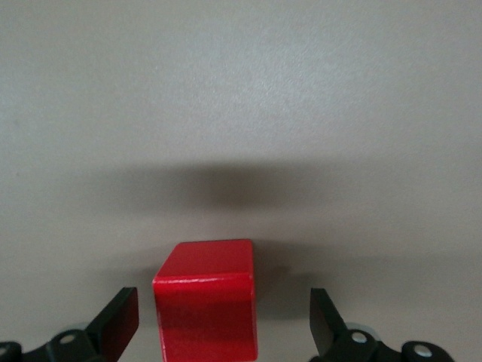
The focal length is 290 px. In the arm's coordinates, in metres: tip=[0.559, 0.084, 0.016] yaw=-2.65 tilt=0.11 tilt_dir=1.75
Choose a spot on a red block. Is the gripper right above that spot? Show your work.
Red block: pixel (205, 300)
Where the gripper would land: (225, 294)
Offset right in the image ≈ -0.005 m
Offset up in the image ≈ 0.018 m (measured parallel to the ground, though from here the point appears below the landing spot)
Image right, in the arm's axes = (cos(yaw), sin(yaw)) = (cos(-2.65), sin(-2.65)) = (-0.882, -0.472)
Image up, in the arm's axes = (-sin(yaw), cos(yaw)) = (0.472, -0.882)
Move = offset right × image right + offset up × image up = -0.005 × (-0.882, -0.472) + 0.018 × (0.472, -0.882) = (0.013, -0.014) m
Target = tip + move = (0.559, 0.084) + (0.013, -0.014) = (0.572, 0.070) m
Length of the move = √(0.013² + (-0.014)²) = 0.019 m
Lined up (within 0.02 m)? 0.019 < 0.02, so yes
